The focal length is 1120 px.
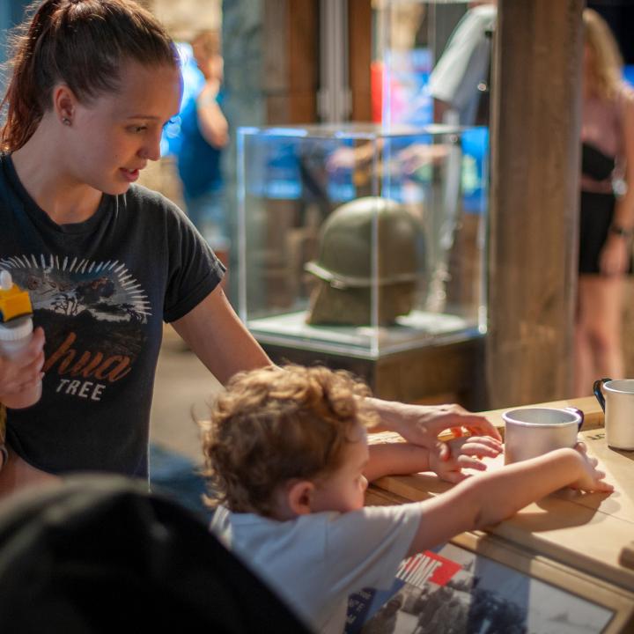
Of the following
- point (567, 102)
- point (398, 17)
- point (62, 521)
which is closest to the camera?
point (62, 521)

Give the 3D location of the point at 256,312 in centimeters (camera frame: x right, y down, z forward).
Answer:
(-22, -2, 409)

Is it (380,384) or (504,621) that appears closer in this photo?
(504,621)

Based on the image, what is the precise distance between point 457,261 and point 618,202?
816 millimetres

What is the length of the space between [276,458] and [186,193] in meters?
4.71

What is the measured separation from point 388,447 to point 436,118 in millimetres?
2561

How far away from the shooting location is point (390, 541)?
4.53 feet

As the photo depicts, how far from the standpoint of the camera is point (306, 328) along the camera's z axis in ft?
12.6

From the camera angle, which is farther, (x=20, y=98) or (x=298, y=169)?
(x=298, y=169)

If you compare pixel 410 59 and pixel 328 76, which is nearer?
pixel 410 59

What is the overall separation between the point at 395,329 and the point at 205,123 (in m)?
2.39

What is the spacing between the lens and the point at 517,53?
351 centimetres

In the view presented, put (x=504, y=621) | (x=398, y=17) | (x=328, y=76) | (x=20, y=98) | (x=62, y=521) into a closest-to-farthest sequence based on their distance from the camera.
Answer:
(x=62, y=521) < (x=504, y=621) < (x=20, y=98) < (x=398, y=17) < (x=328, y=76)

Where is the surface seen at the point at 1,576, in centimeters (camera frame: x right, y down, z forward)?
(-22, 18, 79)

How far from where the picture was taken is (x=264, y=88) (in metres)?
4.88

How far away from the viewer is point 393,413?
181cm

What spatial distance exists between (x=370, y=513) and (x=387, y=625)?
0.65 feet

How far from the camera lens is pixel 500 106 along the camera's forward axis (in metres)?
3.60

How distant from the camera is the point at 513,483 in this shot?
1.50 meters

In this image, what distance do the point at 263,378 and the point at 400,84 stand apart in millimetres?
2949

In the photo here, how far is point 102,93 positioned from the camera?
1606 millimetres

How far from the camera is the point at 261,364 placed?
1908mm

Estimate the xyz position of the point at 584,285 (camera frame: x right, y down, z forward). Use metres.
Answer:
(1.07, -0.12, 4.48)
